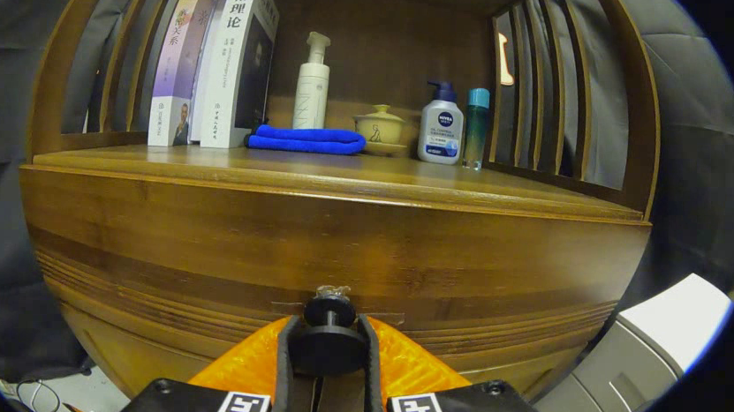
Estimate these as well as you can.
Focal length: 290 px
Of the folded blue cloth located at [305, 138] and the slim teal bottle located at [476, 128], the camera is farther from the slim teal bottle.
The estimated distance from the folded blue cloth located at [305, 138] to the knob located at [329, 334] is 26 cm.
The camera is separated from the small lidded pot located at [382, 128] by 38 cm.
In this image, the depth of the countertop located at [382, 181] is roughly 16 cm.
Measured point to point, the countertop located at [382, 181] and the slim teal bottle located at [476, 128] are 31 cm apart.
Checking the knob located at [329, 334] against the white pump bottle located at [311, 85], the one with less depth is the knob.
